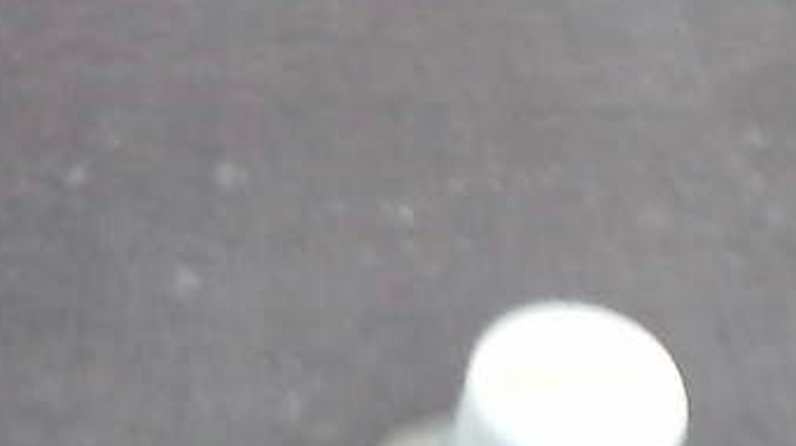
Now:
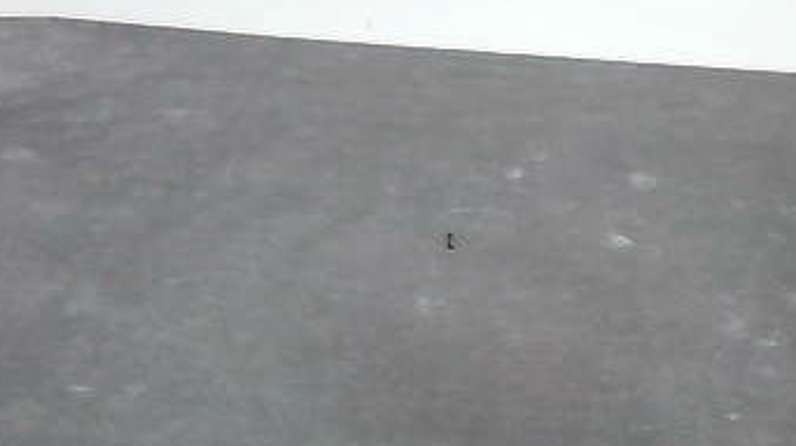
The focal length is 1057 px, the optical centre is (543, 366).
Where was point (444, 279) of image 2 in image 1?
out of view
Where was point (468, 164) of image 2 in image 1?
[19, 164]
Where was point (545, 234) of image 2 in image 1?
[95, 281]
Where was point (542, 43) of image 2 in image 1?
out of view
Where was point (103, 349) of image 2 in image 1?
out of view
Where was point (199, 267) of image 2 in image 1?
out of view
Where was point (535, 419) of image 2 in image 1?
out of view
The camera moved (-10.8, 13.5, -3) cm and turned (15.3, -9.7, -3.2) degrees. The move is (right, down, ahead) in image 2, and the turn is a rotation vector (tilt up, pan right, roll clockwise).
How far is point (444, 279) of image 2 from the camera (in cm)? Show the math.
Same point in image 1: out of view, so can't triangulate
Depth by eye ≈ 43.7 cm
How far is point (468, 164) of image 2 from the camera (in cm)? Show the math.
Same point in image 1: (19, 164)
Lens distortion: small
With the camera's turn undone = (19, 164) rotated by (-15.3, 9.7, 3.2) degrees = (237, 431)
Disparity in y = 431 − 164 = 267 px
Pixels from centre = 431 − 366 = 65 px
Depth = (focal length × move down − pixels from centre × move ahead) ÷ disparity = (1057 × 13.5 − 65 × (-3)) ÷ 267 = (14269.5 − (-195)) ÷ 267 = 14464.5 ÷ 267 = 54.2 cm
